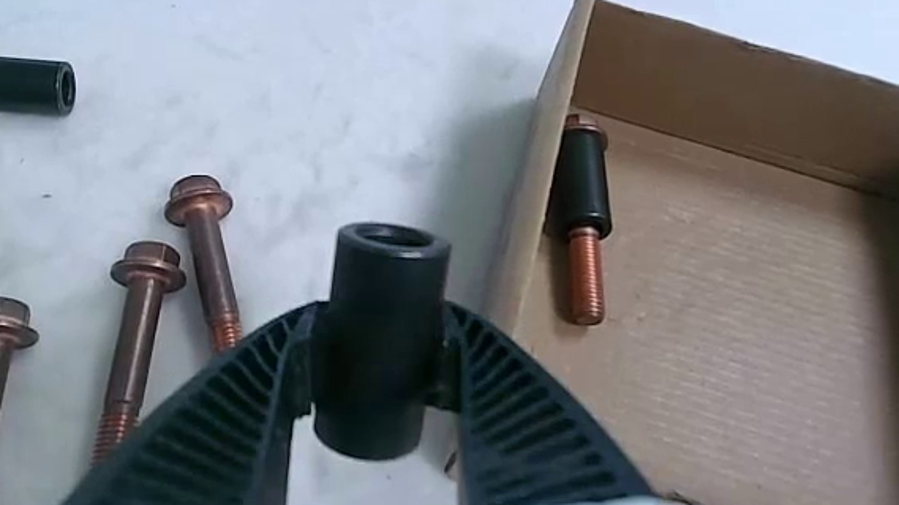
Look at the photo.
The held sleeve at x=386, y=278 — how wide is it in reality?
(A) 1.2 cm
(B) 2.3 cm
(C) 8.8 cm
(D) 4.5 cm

B

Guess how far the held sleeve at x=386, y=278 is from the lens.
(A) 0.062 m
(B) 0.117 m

B

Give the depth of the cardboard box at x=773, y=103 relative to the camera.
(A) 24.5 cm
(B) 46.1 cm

A

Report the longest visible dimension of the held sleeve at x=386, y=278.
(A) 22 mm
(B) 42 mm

B

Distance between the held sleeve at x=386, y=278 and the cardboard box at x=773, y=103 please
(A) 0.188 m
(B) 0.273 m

A

